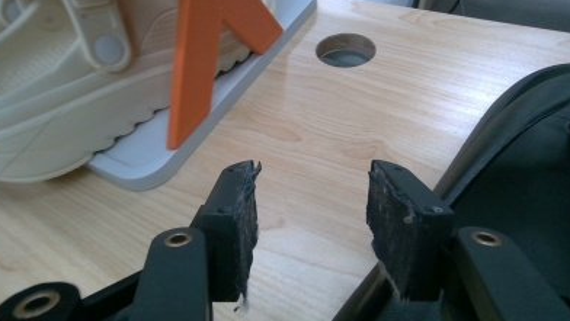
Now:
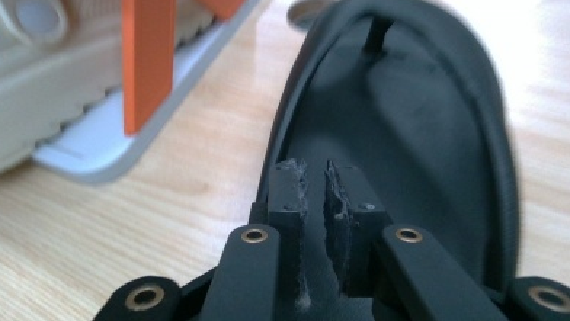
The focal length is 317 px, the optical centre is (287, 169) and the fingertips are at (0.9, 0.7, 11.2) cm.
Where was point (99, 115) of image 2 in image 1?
[147, 132]
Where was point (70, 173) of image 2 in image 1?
[118, 180]
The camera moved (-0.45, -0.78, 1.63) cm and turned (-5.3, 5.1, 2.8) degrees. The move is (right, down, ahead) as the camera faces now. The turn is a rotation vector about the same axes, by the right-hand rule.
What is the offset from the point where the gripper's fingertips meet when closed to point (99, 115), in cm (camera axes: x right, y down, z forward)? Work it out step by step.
In image 1: (147, 132)
Lens distortion: small
Without the rotation = (147, 132) rotated by (5.3, -5.1, -2.8) degrees = (107, 108)
Disparity in x = 107 − 99 = 8 px, too small to triangulate
Depth ≈ 18.3 cm
Right of the camera = (x − centre x) × depth ÷ focal length = (99 − 287) × 18.3 ÷ 317 = -10.9 cm
Down from the camera = (y − centre y) × depth ÷ focal length = (115 − 169) × 18.3 ÷ 317 = -3.1 cm
From the fingertips = (right, down, depth) − fingertips = (-10.9, -3.1, 18.3) − (0.9, 0.7, 11.2) = (-11.8, -3.8, 7.1) cm
Between the fingers? no
